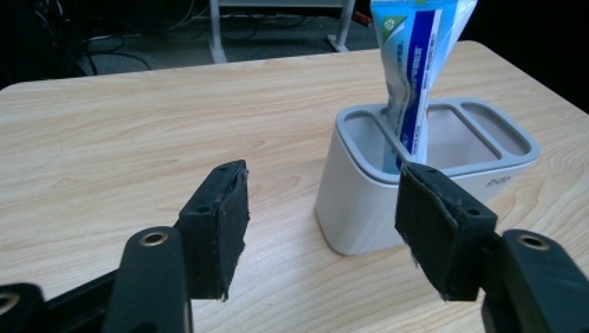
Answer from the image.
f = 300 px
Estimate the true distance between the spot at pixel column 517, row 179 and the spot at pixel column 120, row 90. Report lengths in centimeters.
Approximately 50.5cm
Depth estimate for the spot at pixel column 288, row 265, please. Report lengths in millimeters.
Approximately 259mm
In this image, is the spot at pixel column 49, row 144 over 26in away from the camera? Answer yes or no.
No
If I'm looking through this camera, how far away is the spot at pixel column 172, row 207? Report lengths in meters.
Approximately 0.282m
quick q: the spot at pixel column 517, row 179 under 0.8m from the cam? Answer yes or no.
Yes
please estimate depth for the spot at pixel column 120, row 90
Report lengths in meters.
Approximately 0.381m
